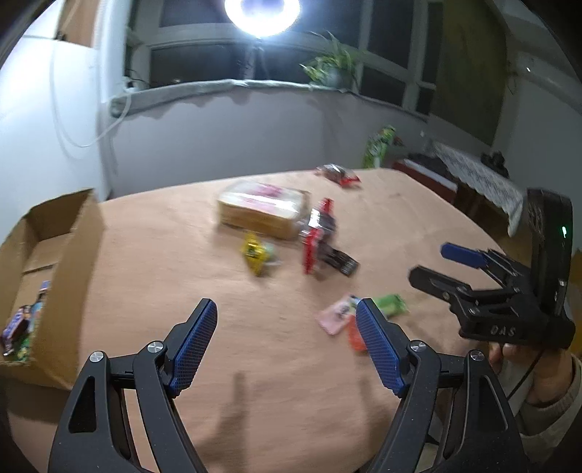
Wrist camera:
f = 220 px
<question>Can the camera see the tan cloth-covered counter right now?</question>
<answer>Yes.</answer>
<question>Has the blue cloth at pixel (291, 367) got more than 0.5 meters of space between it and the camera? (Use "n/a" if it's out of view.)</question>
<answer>n/a</answer>
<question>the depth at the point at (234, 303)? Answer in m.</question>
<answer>0.191</answer>
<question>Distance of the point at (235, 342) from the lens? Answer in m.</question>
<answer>0.161</answer>
